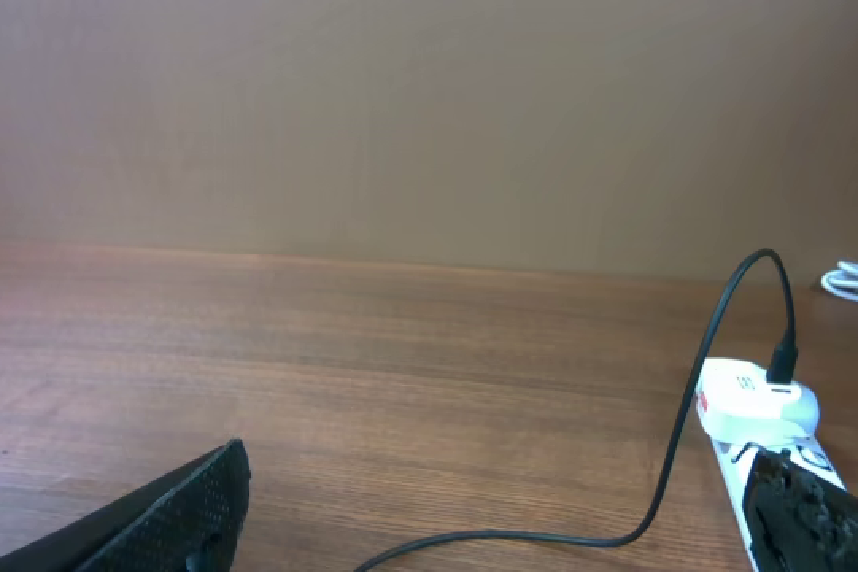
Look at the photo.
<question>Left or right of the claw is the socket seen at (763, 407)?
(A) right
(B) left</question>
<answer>(A)</answer>
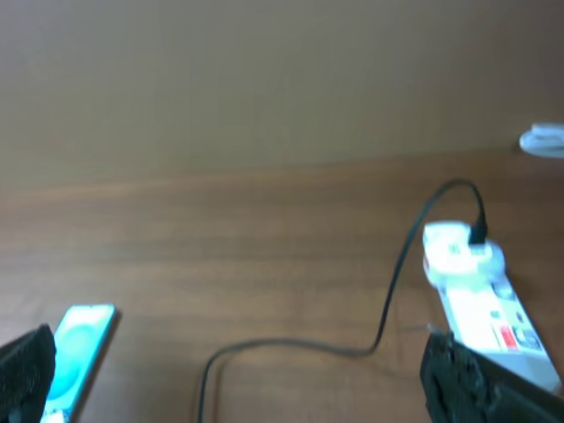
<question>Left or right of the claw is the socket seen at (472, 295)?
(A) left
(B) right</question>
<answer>(B)</answer>
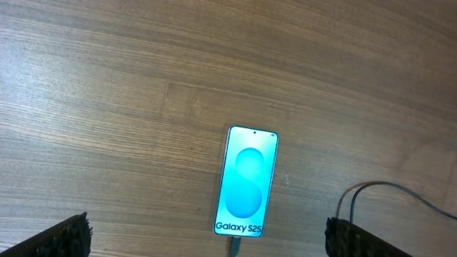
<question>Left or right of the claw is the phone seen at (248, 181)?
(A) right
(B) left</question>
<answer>(A)</answer>
